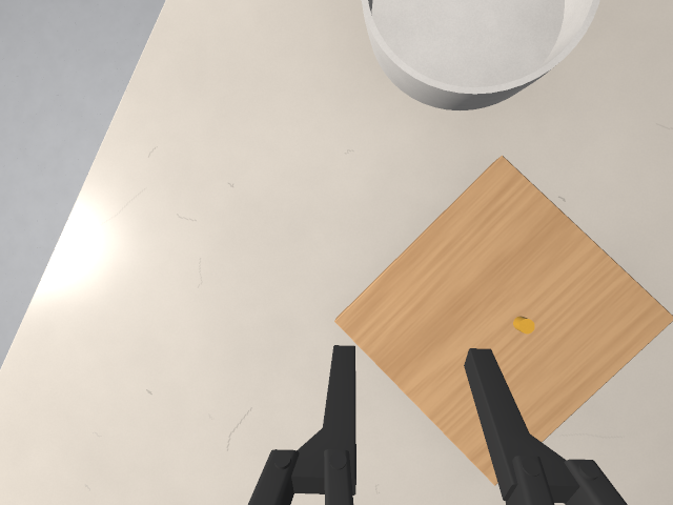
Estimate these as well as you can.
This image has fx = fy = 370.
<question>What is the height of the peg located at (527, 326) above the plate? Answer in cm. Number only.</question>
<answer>0.7</answer>
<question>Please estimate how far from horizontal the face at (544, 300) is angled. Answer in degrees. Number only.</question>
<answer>0</answer>
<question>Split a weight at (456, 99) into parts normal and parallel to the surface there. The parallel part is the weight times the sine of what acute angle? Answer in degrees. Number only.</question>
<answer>83</answer>
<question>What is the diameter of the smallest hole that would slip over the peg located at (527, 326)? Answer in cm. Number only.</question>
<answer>0.7</answer>
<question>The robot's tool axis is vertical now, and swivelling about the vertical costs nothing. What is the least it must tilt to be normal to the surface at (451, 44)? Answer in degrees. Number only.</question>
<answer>0</answer>
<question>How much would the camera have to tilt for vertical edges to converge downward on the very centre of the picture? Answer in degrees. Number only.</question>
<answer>5</answer>
